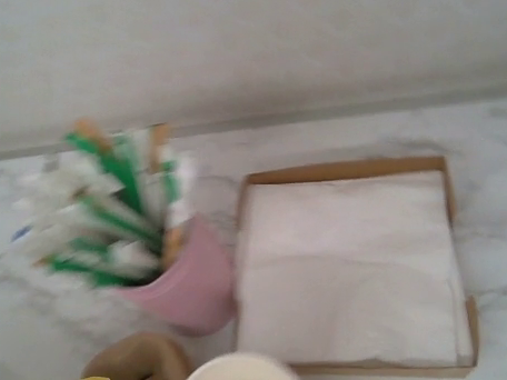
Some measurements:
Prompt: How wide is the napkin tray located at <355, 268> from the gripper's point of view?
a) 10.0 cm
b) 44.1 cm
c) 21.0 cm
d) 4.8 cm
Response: c

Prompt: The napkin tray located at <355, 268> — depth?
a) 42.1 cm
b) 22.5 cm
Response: a

